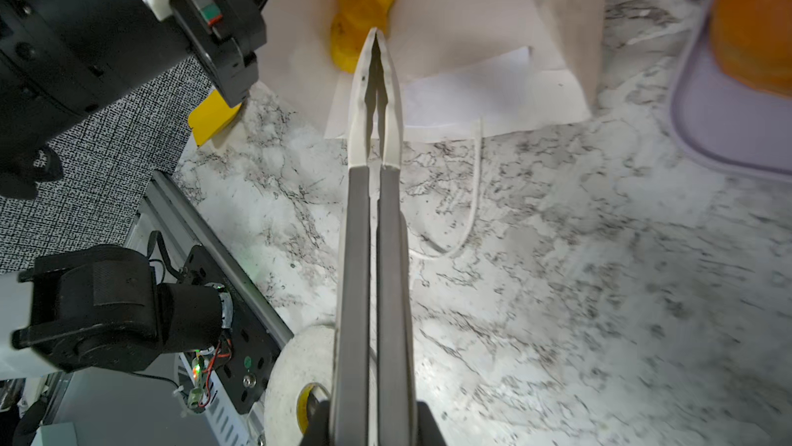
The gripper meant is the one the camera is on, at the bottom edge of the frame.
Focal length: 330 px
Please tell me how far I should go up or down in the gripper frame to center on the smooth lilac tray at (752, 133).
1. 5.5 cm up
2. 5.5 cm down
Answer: 1
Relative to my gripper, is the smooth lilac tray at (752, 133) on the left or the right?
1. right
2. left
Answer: 1
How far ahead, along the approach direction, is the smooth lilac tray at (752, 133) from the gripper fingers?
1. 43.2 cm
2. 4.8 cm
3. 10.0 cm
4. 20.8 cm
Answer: 3
